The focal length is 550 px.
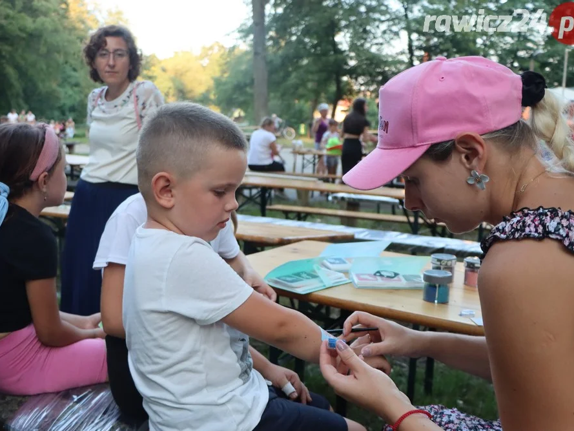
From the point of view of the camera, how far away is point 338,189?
685 cm

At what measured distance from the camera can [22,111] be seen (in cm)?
2933

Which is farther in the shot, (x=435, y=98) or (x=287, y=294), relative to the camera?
(x=287, y=294)

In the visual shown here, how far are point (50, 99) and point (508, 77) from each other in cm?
3974

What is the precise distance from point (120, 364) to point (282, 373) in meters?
0.54

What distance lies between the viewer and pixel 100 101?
341 cm

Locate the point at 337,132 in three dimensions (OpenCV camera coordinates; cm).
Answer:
(137, -227, 1496)

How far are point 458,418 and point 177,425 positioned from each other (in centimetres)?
76

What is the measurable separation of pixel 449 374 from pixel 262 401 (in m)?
2.38

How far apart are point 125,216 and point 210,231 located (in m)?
0.50

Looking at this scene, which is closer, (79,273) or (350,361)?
(350,361)

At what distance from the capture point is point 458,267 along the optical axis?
2732 mm

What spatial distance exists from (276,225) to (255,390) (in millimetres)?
2989

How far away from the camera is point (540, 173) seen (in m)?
1.23

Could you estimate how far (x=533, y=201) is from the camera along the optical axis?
119 cm

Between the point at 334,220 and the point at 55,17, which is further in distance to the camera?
the point at 55,17

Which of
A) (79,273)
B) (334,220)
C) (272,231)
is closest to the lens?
(79,273)

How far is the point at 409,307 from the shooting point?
207 cm

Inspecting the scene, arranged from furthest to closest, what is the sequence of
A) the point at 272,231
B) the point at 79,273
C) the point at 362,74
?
the point at 362,74
the point at 272,231
the point at 79,273

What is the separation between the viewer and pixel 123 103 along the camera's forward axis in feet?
10.7

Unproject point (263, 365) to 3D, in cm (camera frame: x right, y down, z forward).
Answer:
(-8, 51, 188)

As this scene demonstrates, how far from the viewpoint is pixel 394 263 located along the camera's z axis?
256cm

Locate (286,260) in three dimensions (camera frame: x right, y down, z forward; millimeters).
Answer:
(-4, 228, 2772)
